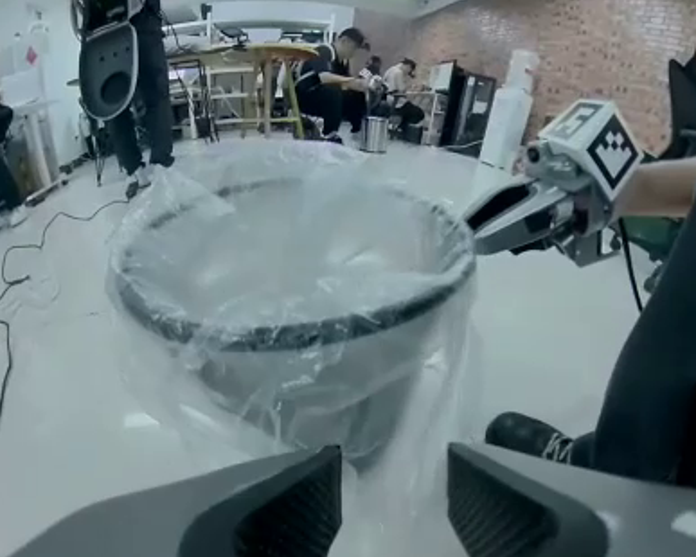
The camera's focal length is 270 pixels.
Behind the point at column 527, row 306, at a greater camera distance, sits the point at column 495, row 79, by 2.14 metres.
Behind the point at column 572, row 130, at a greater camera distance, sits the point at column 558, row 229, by 0.04 metres.
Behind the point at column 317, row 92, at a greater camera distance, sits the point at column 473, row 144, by 0.95 metres.
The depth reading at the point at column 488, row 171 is 2.27 metres.
